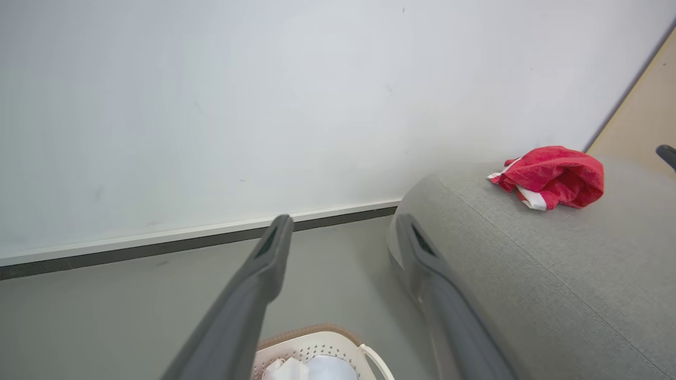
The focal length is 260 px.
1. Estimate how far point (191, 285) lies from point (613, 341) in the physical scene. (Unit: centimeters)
About 75.5 cm
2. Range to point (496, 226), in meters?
About 0.442 m
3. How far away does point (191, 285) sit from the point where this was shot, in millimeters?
About 600 mm
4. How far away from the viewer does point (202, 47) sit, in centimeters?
About 44.1 cm
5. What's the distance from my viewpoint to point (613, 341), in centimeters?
About 30.4 cm
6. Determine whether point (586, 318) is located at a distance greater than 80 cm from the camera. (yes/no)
No
